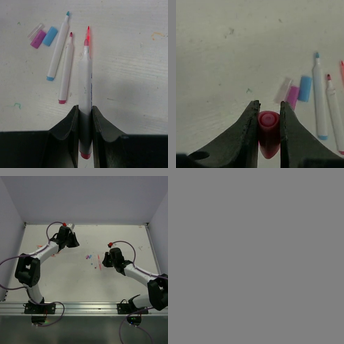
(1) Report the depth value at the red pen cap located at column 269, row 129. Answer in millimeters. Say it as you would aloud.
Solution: one hundred seventeen millimetres
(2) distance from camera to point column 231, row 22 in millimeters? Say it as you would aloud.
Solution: two hundred fifty-seven millimetres
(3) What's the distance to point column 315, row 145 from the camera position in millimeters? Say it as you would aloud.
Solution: eighty millimetres
